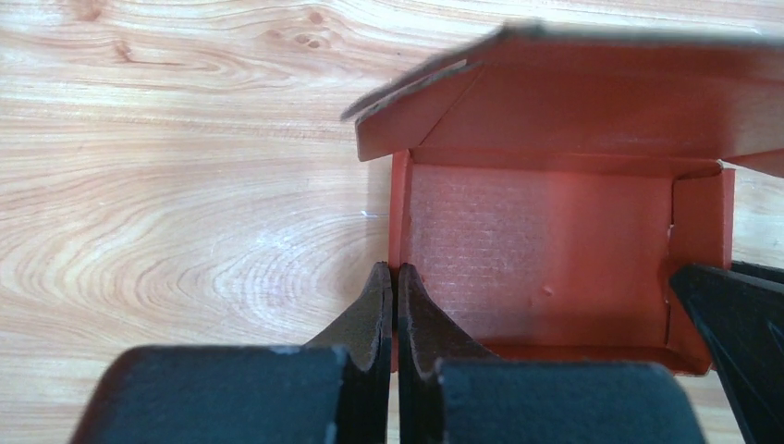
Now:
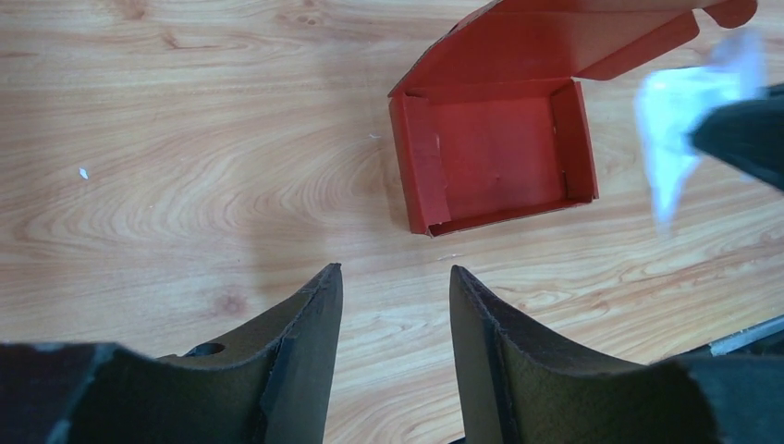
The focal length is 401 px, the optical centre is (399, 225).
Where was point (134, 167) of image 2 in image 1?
[41, 205]
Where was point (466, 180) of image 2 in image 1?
[497, 302]
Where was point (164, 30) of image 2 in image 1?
[119, 37]
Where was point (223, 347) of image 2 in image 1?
on the gripper
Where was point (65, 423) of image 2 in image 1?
on the gripper
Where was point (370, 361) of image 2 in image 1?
out of view
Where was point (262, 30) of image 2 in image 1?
[243, 48]
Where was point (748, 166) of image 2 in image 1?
moved
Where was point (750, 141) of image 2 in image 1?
moved
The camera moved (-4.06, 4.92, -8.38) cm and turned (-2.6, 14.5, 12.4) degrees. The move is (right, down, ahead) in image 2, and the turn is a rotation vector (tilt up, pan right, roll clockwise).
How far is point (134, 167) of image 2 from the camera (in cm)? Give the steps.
Match in image 1: (41, 205)
Lens distortion: small
Corrected for the turn = (41, 205) rotated by (2.6, -14.5, -12.4) degrees = (-196, 294)
Shift in x = -196 - 134 = -330 px
Pixels from centre = -196 - 399 = -595 px
Depth = (focal length × move right - pixels from centre × move ahead) / shift = (401 × (-4.06) - (-595) × (-8.38)) / (-330) = (-1628.06 - 4986.1) / (-330) = -6614.16 / (-330) = 20.0 cm
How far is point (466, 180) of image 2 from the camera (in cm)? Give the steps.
Match in image 1: (497, 302)
Lens distortion: small
Corrected for the turn = (497, 302) rotated by (2.6, -14.5, -12.4) degrees = (406, 270)
Shift in y = 270 - 180 = 90 px
Pixels from centre = 270 - 225 = 45 px
Depth = (focal length × move down - pixels from centre × move ahead) / shift = (401 × 4.92 - 45 × (-8.38)) / 90 = (1972.92 - (-377.1)) / 90 = 2350.02 / 90 = 26.1 cm
